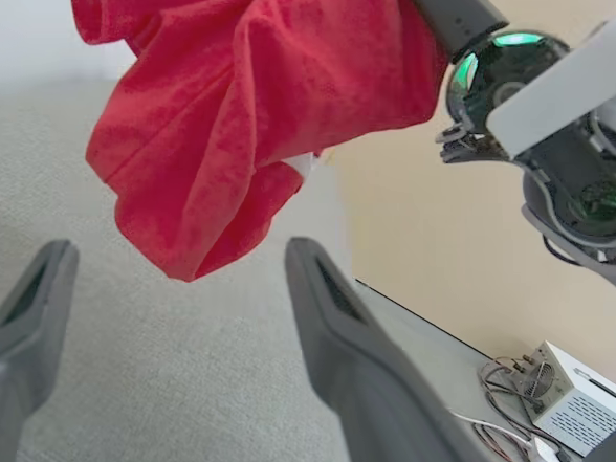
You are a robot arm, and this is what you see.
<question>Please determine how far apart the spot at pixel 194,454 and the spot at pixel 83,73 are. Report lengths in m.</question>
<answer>0.949</answer>
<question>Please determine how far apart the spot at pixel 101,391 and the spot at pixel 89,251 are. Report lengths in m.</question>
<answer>0.124</answer>
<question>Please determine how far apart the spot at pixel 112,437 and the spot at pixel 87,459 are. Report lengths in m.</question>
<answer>0.019</answer>
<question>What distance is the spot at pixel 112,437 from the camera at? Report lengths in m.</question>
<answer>0.283</answer>
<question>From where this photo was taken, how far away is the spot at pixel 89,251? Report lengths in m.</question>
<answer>0.377</answer>
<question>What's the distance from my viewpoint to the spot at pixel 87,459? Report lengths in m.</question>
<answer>0.269</answer>
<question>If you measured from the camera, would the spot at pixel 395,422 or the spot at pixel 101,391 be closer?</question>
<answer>spot at pixel 395,422</answer>
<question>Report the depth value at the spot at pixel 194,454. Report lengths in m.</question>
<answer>0.307</answer>
